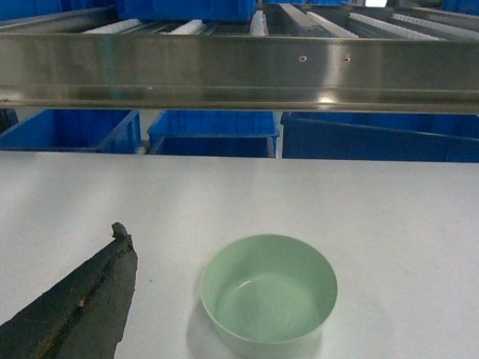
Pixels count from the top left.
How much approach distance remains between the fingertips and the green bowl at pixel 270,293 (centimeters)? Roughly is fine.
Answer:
About 21 cm
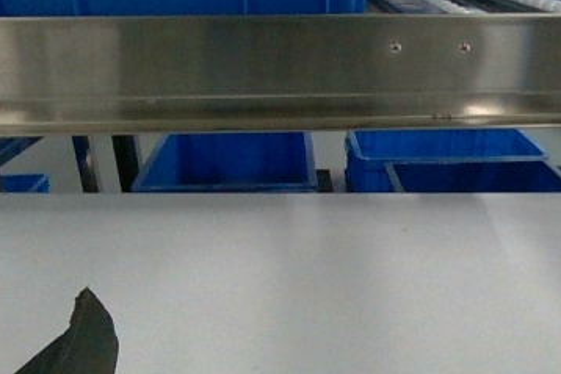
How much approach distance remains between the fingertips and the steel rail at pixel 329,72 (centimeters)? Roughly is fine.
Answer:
About 43 cm
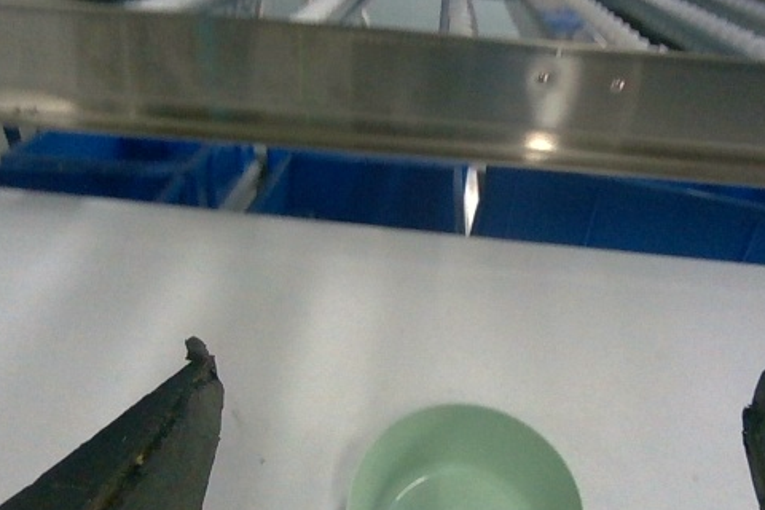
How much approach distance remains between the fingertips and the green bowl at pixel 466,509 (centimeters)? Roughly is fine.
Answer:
About 16 cm
